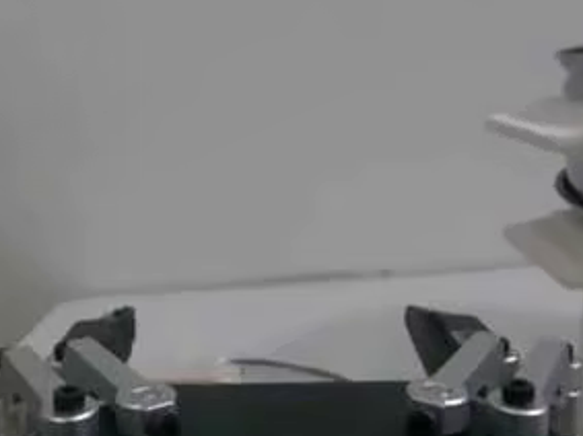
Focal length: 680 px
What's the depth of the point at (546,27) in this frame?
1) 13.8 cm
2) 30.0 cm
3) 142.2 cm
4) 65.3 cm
4
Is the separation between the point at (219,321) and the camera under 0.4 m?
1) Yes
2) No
2
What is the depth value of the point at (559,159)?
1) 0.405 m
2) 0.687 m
2
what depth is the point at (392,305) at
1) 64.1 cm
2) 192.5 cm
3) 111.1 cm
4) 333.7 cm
1
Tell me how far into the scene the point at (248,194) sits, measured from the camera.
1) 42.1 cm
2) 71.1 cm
2
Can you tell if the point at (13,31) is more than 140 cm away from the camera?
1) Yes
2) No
2
